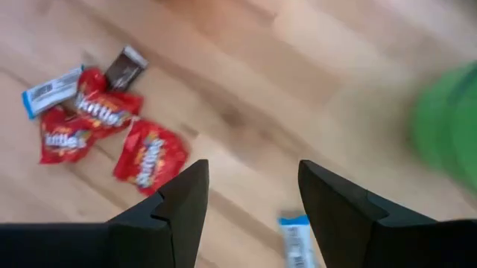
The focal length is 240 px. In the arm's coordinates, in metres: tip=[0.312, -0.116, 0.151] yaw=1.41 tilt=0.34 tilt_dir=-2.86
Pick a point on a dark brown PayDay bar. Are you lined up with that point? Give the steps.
Dark brown PayDay bar: at (128, 66)
Where the gripper would land: (268, 141)
Gap right in the image ≈ -0.151 m
Gap up in the image ≈ 0.081 m
Image right, in the arm's axes = (cos(yaw), sin(yaw)) = (cos(1.41), sin(1.41)) = (0.160, 0.987)
Image up, in the arm's axes = (-sin(yaw), cos(yaw)) = (-0.987, 0.160)
Move = gap right * image right + gap up * image up = -0.151 * (0.160, 0.987) + 0.081 * (-0.987, 0.160) = (-0.104, -0.136) m
Target = tip + move = (0.312, -0.116) + (-0.104, -0.136) = (0.208, -0.252) m
Distance to move = sqrt((-0.104)^2 + (-0.136)^2) = 0.171 m
Lined up (within 0.02 m)? 0.171 >= 0.02, so no
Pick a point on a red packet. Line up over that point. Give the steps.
Red packet: at (153, 158)
Where the gripper would land: (268, 141)
Gap right in the image ≈ -0.126 m
Gap up in the image ≈ -0.019 m
Image right, in the arm's axes = (cos(yaw), sin(yaw)) = (cos(1.41), sin(1.41)) = (0.160, 0.987)
Image up, in the arm's axes = (-sin(yaw), cos(yaw)) = (-0.987, 0.160)
Move = gap right * image right + gap up * image up = -0.126 * (0.160, 0.987) + (-0.019) * (-0.987, 0.160) = (-0.001, -0.127) m
Target = tip + move = (0.312, -0.116) + (-0.001, -0.127) = (0.311, -0.243) m
Distance to move = sqrt((-0.001)^2 + (-0.127)^2) = 0.127 m
Lined up before the move (within 0.02 m)? 0.127 >= 0.02, so no
